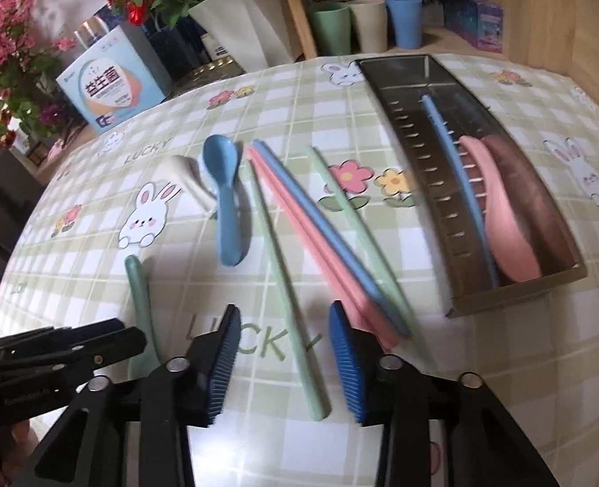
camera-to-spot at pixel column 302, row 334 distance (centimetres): 15.8
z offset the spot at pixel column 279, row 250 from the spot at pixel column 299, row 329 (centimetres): 3.4
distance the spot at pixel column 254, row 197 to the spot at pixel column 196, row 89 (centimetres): 35.7
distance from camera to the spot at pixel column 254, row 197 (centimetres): 22.6
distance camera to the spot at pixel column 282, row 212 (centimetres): 21.3
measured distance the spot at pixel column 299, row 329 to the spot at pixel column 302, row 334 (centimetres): 0.4
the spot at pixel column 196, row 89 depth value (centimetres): 43.0
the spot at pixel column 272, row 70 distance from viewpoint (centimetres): 38.6
